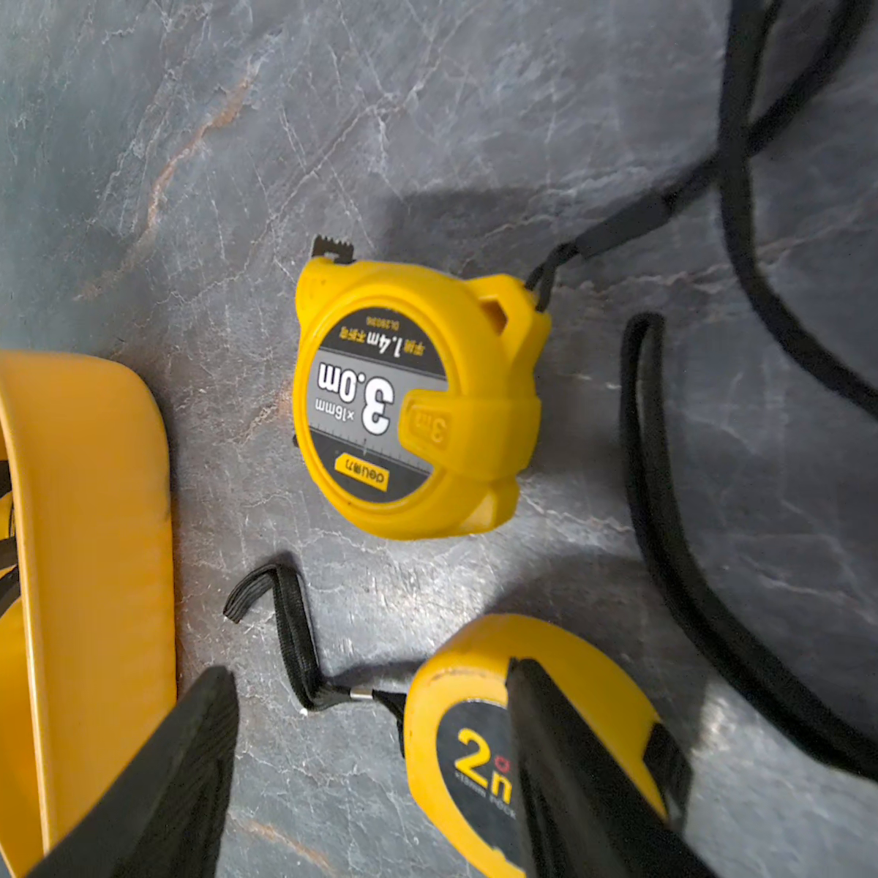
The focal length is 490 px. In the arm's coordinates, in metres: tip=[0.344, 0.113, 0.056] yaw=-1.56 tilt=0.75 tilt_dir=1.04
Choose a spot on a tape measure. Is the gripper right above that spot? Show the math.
Tape measure: pixel (413, 397)
Where the gripper would land: (437, 648)
Offset right in the picture ≈ -0.001 m
Offset up in the picture ≈ 0.055 m
Picture right, in the arm's axes = (cos(yaw), sin(yaw)) = (cos(-1.56), sin(-1.56)) = (0.011, -1.000)
Picture up, in the arm's axes = (-sin(yaw), cos(yaw)) = (1.000, 0.011)
Move = offset right · picture right + offset up · picture up = -0.001 · (0.011, -1.000) + 0.055 · (1.000, 0.011) = (0.055, 0.002) m
New position = tip + move = (0.344, 0.113) + (0.055, 0.002) = (0.399, 0.115) m
Distance to move = √(0.055² + 0.002²) = 0.055 m
Lined up (within 0.02 m)? 0.055 ≥ 0.02, so no
